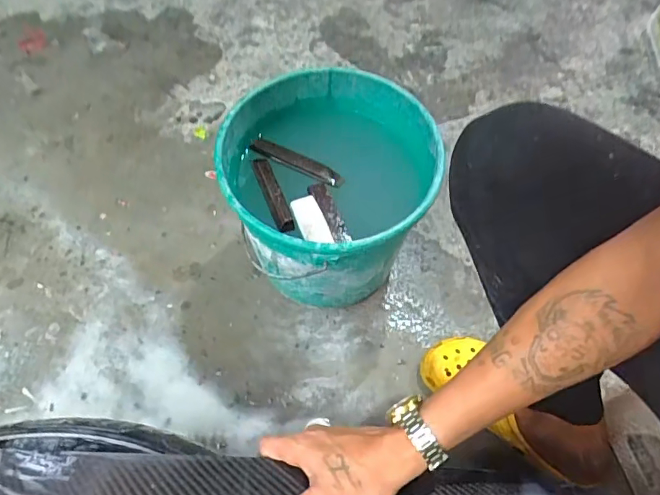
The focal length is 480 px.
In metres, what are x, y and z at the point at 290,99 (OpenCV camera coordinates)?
(-0.056, -0.209, 0.677)

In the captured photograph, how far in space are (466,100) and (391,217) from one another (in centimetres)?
34.9

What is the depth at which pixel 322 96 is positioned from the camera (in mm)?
679

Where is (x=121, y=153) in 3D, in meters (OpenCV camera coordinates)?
(-0.383, -0.173, 0.877)

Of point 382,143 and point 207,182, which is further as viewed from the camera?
point 207,182

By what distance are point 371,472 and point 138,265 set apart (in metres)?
0.55

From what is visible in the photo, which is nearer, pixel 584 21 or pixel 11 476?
pixel 11 476

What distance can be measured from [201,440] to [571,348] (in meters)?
0.51

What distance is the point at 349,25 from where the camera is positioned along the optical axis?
1.14 m

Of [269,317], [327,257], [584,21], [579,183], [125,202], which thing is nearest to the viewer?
[579,183]

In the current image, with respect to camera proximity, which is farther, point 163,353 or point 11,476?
point 163,353

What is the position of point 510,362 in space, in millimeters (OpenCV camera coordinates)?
(137, 88, 363)

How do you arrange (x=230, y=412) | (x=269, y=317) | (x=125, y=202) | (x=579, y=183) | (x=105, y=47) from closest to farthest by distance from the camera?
(x=579, y=183)
(x=230, y=412)
(x=269, y=317)
(x=125, y=202)
(x=105, y=47)

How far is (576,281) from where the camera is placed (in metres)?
0.35

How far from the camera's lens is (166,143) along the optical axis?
89.5 cm

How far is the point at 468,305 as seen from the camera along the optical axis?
2.538 ft

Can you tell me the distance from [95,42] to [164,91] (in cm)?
20.4

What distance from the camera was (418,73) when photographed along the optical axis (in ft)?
3.40

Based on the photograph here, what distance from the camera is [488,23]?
1.18m

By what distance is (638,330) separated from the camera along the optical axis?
0.34 m

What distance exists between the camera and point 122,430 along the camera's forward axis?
1.473 feet

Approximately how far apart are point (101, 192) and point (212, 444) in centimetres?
47.1

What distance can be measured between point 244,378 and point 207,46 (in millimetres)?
715
